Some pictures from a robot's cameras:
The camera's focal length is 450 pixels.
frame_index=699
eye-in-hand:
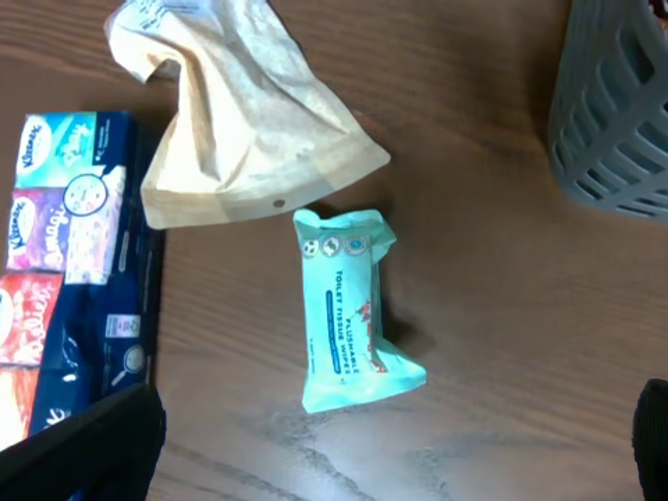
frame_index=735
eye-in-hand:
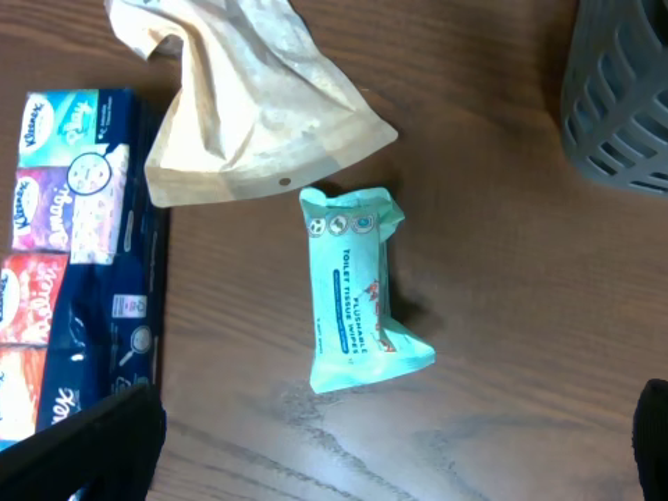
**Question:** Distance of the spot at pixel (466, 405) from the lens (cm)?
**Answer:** 28.8 centimeters.

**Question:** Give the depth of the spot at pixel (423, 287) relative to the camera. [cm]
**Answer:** 30.1 centimeters.

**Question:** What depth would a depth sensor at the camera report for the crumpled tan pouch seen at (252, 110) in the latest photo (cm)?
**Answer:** 29.3 centimeters.

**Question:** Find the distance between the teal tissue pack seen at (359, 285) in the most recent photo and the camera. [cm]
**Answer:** 25.9 centimeters.

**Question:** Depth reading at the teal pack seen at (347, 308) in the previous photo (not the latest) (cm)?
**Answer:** 26.3 centimeters.

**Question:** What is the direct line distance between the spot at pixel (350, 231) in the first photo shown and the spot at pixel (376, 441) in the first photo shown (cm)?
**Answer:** 14.0 centimeters.

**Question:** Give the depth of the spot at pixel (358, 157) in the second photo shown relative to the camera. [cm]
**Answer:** 29.6 centimeters.

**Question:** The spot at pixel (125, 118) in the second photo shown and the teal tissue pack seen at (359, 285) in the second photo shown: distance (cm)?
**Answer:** 17.9 centimeters.

